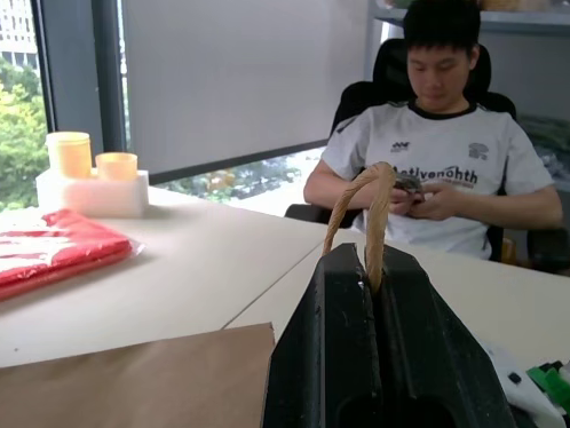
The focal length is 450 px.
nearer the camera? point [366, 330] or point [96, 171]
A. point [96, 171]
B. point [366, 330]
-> B
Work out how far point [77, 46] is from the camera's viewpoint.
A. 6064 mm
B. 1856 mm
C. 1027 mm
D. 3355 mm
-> C
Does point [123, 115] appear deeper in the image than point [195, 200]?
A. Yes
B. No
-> A
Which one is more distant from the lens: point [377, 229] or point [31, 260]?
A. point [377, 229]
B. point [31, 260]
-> B
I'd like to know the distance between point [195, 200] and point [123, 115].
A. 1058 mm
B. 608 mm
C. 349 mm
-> C
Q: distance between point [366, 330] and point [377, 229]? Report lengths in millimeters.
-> 21 mm.
